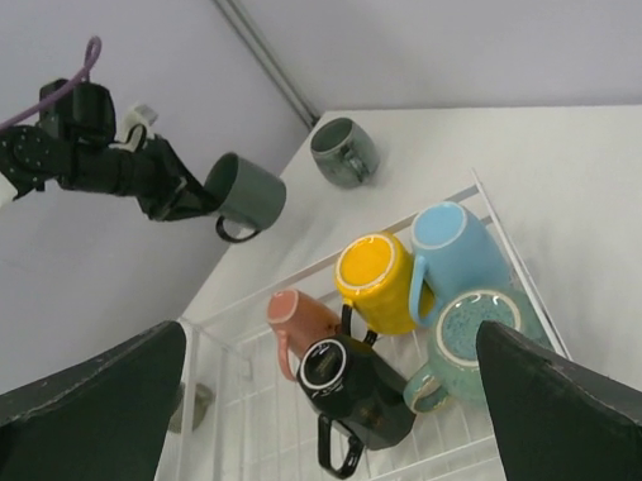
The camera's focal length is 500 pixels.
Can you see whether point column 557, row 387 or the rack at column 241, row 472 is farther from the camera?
The rack at column 241, row 472.
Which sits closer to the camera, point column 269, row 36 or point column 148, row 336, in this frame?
Point column 148, row 336.
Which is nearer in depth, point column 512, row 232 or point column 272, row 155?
Point column 512, row 232.
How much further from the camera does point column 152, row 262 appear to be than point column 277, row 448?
Roughly 305 mm.
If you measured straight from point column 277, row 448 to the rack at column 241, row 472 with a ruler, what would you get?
Roughly 60 mm.
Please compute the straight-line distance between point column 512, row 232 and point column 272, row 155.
Roughly 560 mm.
